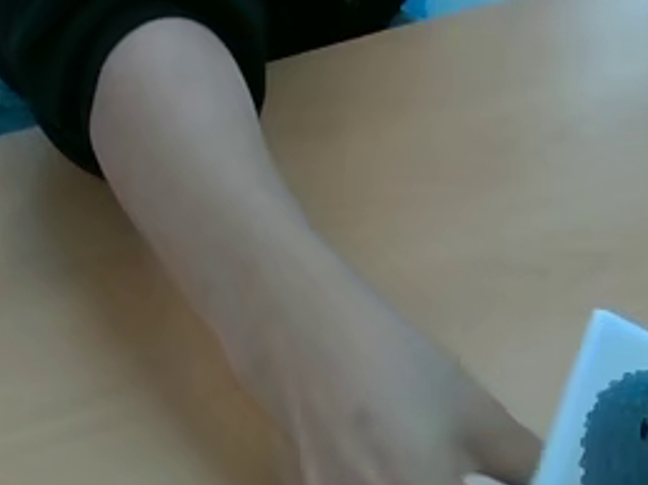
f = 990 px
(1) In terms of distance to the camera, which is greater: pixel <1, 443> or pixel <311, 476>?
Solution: pixel <1, 443>
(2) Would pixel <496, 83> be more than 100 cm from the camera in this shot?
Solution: no
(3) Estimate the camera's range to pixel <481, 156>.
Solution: 60.3 cm
